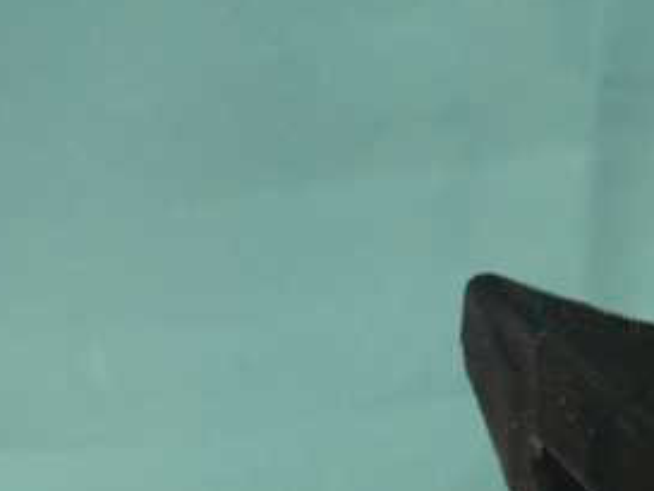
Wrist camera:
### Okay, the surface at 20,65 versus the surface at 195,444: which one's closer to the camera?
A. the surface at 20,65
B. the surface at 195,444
A

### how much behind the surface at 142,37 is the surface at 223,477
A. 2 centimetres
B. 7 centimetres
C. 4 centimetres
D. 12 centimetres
B

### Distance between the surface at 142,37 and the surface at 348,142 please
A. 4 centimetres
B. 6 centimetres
B

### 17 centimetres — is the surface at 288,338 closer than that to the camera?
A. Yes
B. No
B

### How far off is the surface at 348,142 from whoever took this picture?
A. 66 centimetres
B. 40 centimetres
B

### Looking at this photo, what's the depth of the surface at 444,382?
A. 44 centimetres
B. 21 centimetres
A

